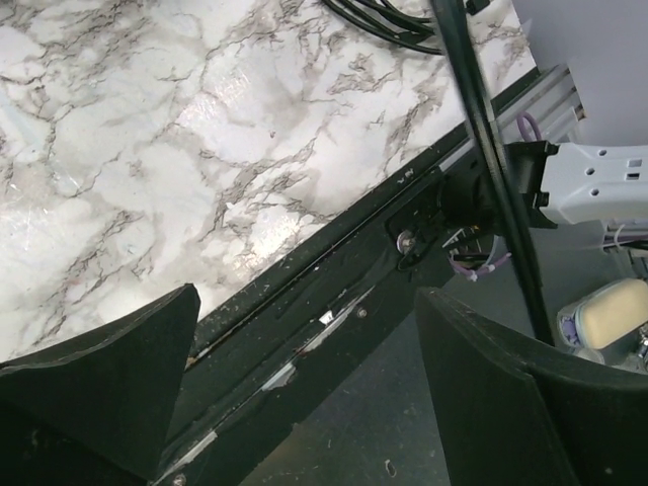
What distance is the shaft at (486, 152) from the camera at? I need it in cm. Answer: It's roughly 9.9 cm from the lens.
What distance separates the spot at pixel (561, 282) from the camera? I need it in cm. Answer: I'd say 61.0 cm.
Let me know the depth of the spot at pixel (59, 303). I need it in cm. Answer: It's roughly 31.7 cm from the lens.
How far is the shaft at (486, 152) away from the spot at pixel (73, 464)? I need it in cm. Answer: Somewhere around 11.2 cm.
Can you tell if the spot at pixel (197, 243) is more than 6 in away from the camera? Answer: yes
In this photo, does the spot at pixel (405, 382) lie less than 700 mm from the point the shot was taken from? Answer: yes
